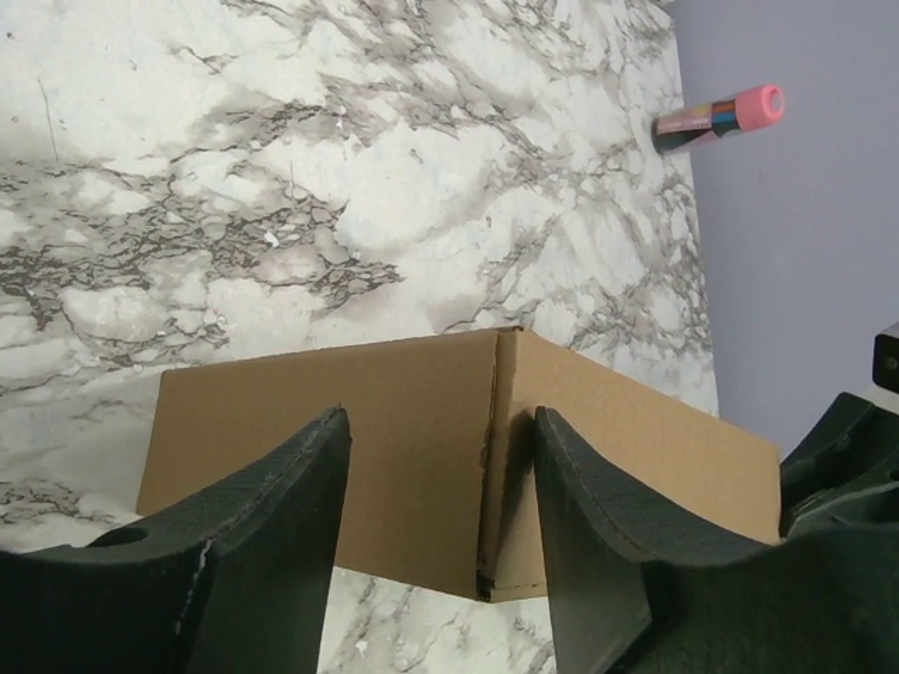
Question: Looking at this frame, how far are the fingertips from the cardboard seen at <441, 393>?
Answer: 0.008 meters.

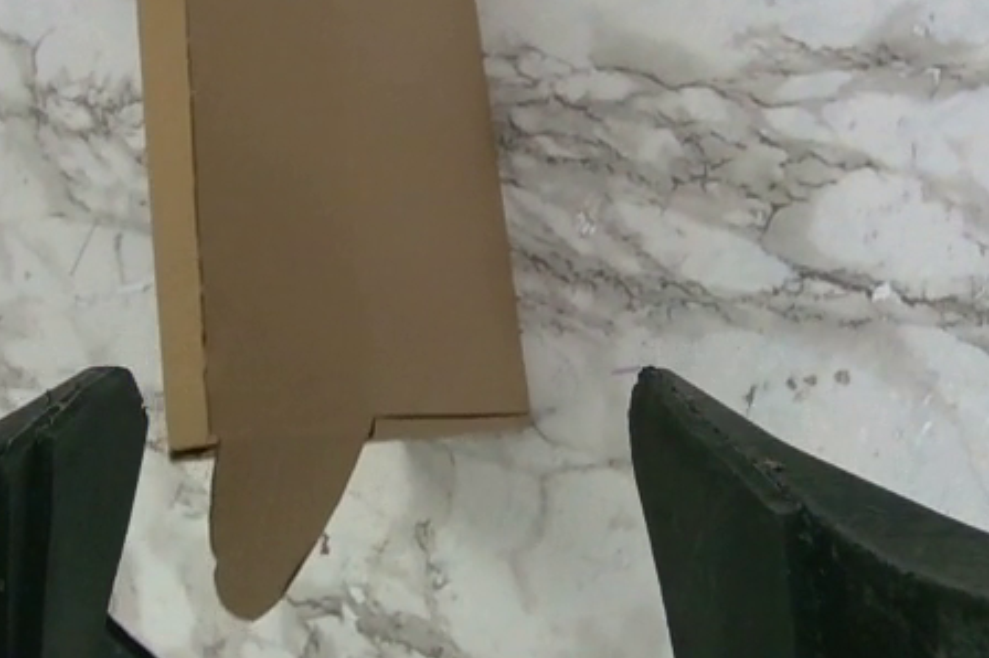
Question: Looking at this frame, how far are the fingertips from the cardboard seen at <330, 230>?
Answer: 0.108 meters.

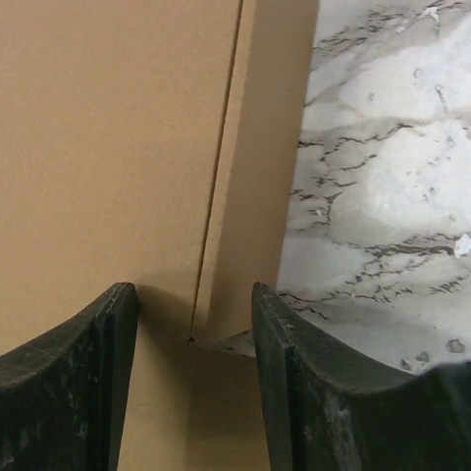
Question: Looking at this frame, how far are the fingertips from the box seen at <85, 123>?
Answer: 0.078 meters.

